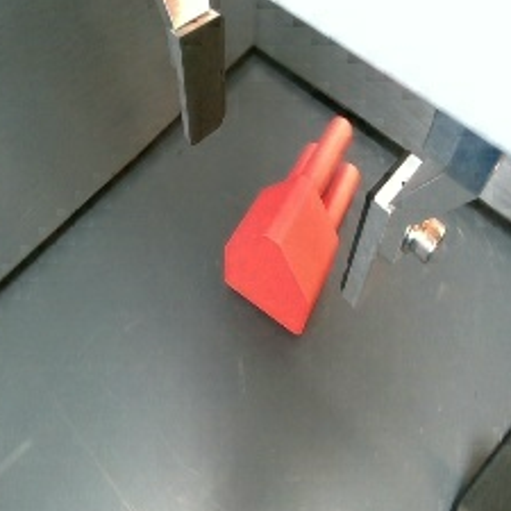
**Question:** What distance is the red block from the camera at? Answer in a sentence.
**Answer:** It's about 17.5 centimetres away.

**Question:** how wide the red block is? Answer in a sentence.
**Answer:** I'd estimate 4.9 centimetres.

